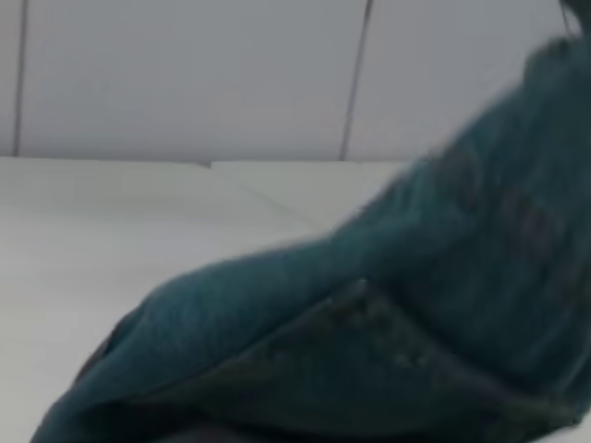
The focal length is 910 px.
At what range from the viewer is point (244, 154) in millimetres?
955

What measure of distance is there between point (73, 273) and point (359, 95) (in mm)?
493

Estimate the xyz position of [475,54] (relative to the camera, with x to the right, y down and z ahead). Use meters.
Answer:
(0.206, -0.191, 1.056)

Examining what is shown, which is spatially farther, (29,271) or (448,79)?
(448,79)

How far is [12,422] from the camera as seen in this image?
15.88 inches

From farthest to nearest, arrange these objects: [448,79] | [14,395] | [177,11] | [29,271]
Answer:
[448,79] > [177,11] > [29,271] > [14,395]

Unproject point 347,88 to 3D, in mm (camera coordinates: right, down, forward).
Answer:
(56, -145, 987)

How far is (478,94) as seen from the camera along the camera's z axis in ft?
3.544

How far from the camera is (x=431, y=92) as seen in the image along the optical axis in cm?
104.6

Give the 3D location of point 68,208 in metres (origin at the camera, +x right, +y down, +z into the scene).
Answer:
(-0.181, -0.010, 0.721)

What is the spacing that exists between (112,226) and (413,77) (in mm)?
457

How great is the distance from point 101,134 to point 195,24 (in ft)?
0.457

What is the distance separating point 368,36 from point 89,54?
30.8cm

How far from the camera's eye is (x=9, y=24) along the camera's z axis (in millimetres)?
786

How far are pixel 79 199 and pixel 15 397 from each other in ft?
1.136

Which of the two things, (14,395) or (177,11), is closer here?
(14,395)

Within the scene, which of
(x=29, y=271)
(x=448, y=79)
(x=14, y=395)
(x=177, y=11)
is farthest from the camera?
(x=448, y=79)

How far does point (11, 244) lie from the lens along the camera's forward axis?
622 mm

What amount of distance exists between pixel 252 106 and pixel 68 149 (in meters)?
0.196

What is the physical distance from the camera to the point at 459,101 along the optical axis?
1070 mm

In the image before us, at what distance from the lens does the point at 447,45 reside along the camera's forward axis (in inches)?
40.58

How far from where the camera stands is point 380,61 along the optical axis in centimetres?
99.4

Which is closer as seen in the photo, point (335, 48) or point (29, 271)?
point (29, 271)
